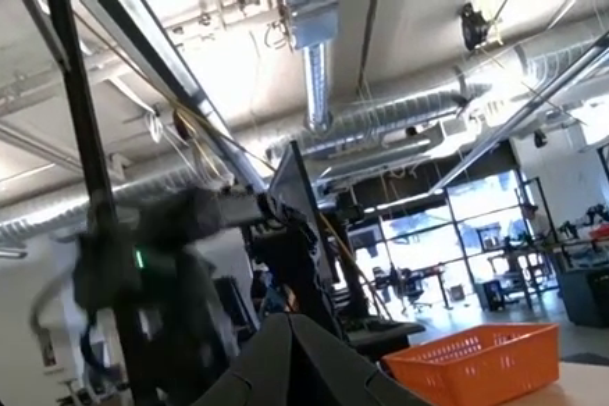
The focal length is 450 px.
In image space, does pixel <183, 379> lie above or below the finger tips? below
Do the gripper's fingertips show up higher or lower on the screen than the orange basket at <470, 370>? higher
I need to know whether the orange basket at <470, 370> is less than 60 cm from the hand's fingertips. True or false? true
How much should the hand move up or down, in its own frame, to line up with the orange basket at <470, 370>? 20.8 cm down
